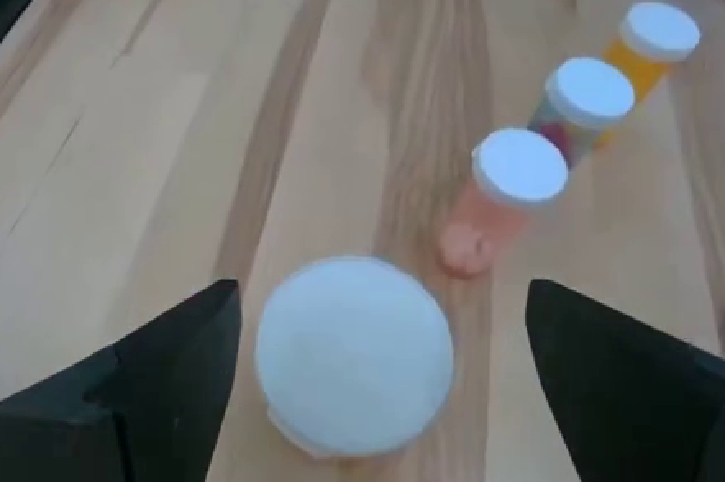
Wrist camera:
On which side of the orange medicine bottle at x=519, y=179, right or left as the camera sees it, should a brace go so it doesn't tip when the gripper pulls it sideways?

left

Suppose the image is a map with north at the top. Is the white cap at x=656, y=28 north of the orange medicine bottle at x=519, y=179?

yes

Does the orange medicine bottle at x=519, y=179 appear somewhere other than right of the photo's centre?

no

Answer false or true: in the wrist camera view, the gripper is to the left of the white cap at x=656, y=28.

true

